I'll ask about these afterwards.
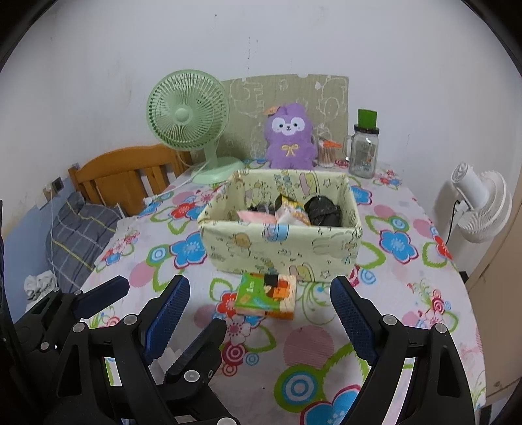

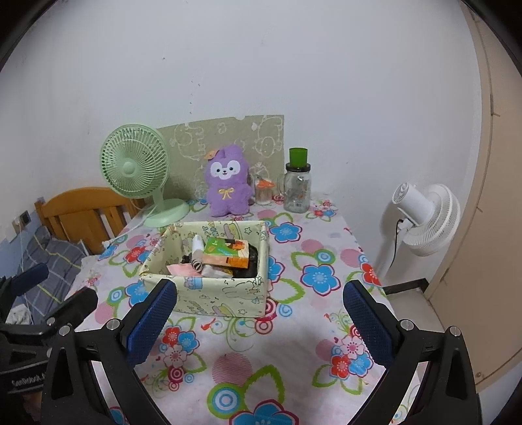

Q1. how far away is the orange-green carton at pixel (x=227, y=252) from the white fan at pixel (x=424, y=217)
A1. 0.676 m

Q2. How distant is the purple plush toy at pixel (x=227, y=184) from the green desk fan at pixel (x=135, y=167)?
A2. 0.269 m

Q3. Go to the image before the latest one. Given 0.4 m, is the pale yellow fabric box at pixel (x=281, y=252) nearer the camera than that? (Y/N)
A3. Y

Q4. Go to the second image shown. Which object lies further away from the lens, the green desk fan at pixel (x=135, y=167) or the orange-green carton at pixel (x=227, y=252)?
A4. the green desk fan

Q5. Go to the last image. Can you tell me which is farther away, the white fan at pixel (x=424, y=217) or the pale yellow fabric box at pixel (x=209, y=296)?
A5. the white fan

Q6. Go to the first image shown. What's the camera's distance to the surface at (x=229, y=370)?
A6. 0.180 m

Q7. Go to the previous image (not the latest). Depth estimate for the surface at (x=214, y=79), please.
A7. 0.363 m

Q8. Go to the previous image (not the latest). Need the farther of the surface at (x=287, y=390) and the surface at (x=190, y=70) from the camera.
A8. the surface at (x=190, y=70)

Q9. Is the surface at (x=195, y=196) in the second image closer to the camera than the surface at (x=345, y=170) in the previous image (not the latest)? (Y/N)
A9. N

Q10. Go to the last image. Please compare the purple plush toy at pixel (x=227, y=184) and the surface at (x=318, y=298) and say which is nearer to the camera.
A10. the surface at (x=318, y=298)

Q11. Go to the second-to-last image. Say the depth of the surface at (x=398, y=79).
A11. 0.387 m

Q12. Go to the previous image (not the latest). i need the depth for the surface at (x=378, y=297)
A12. 0.227 m

